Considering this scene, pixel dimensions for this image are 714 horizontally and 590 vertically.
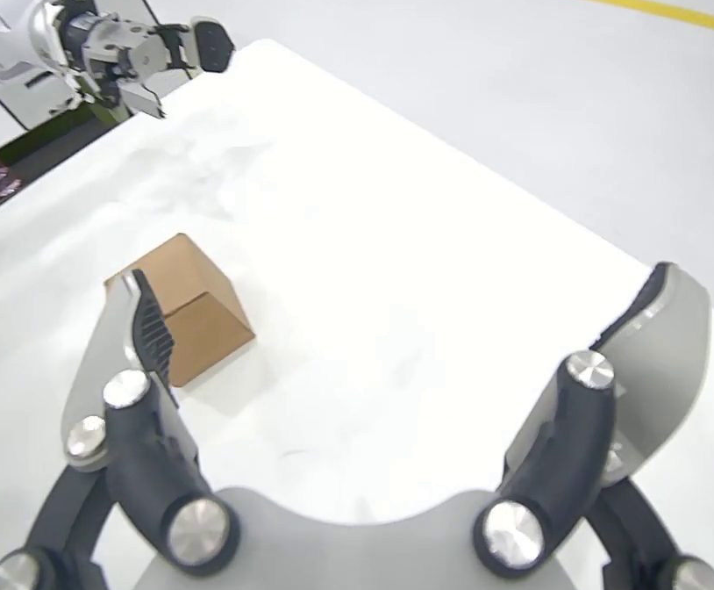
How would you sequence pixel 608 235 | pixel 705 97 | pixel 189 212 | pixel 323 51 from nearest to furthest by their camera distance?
pixel 189 212 → pixel 608 235 → pixel 705 97 → pixel 323 51

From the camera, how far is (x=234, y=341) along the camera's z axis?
0.38m

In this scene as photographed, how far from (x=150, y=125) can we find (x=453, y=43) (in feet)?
4.82

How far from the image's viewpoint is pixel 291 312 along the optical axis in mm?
393

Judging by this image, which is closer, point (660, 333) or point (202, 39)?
point (660, 333)

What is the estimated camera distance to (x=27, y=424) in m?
0.42

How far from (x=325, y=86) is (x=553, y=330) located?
446 mm

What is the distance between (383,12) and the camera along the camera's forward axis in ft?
6.25

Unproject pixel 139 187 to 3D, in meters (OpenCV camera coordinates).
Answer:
(-0.294, -0.146, 0.555)

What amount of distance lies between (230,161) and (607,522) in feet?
1.78

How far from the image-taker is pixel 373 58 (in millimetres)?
1711

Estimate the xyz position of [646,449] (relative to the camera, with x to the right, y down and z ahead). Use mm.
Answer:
(56, 30, 80)

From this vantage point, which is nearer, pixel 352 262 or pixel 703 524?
pixel 703 524

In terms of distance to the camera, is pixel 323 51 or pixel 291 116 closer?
pixel 291 116

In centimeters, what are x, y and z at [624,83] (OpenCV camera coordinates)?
(90.0, -70.7, 124.3)

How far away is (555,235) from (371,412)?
21.2 centimetres

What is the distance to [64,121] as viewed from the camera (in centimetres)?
95.0

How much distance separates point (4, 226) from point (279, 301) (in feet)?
1.61

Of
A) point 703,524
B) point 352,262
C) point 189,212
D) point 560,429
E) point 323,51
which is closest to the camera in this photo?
point 560,429

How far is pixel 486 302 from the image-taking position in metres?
0.34

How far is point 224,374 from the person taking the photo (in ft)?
1.25

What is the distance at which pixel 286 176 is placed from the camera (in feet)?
1.59

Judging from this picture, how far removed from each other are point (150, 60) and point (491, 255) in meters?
0.40
